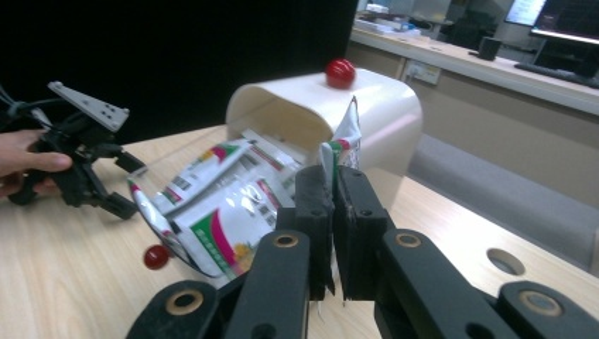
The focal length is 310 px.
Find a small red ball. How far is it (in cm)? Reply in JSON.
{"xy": [339, 71], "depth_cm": 25.1}
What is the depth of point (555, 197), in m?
1.956
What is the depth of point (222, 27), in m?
0.940
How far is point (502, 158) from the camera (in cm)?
148.2
